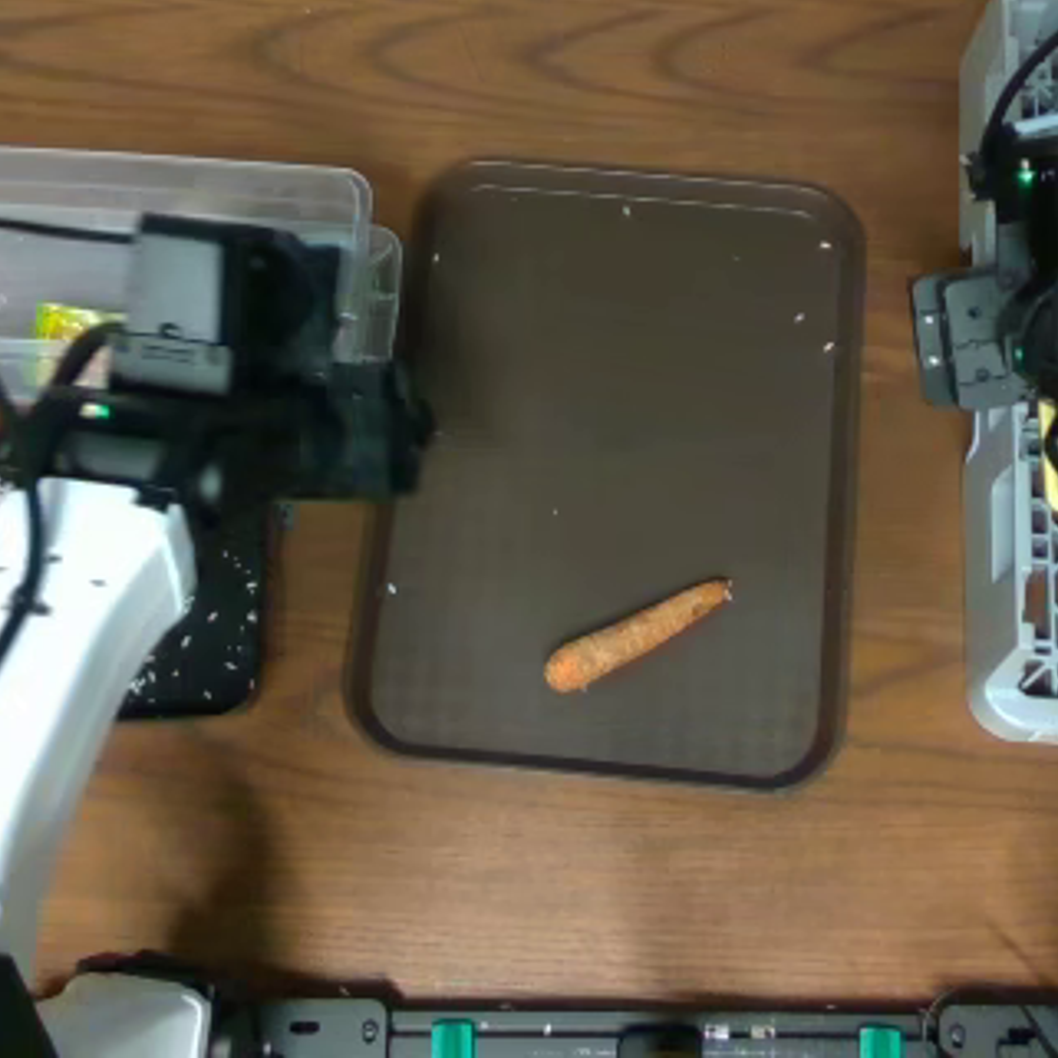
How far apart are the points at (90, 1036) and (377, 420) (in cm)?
29.3
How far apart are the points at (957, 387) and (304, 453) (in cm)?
31.2
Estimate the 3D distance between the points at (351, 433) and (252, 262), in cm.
11.8
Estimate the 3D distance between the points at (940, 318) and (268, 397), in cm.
32.6
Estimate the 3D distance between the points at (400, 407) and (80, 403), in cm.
19.6
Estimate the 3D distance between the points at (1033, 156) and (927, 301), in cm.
13.6
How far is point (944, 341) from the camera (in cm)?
74.1
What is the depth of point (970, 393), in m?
0.73
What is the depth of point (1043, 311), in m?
0.66
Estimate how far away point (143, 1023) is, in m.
0.62
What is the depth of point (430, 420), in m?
0.80
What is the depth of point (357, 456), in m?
0.72
